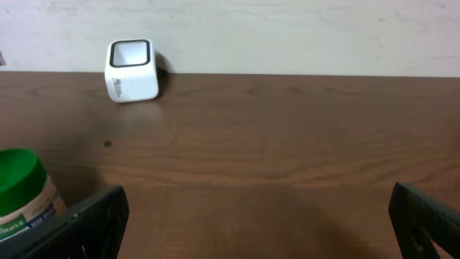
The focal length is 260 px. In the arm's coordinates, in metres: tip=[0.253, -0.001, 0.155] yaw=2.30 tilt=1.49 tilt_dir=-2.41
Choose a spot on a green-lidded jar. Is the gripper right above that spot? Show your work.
Green-lidded jar: at (30, 202)
Where the gripper would land: below the picture
Gap right in the picture ≈ -0.184 m
Gap up in the picture ≈ 0.080 m
Picture right, in the arm's axes = (cos(yaw), sin(yaw)) = (cos(2.30), sin(2.30)) = (-0.666, 0.746)
Picture up, in the arm's axes = (-sin(yaw), cos(yaw)) = (-0.746, -0.666)
Move = gap right × picture right + gap up × picture up = -0.184 × (-0.666, 0.746) + 0.080 × (-0.746, -0.666) = (0.063, -0.191) m
Target = tip + move = (0.253, -0.001) + (0.063, -0.191) = (0.316, -0.192) m
Length of the move = √(0.063² + (-0.191)²) = 0.201 m
Lined up (within 0.02 m)? 0.201 ≥ 0.02, so no
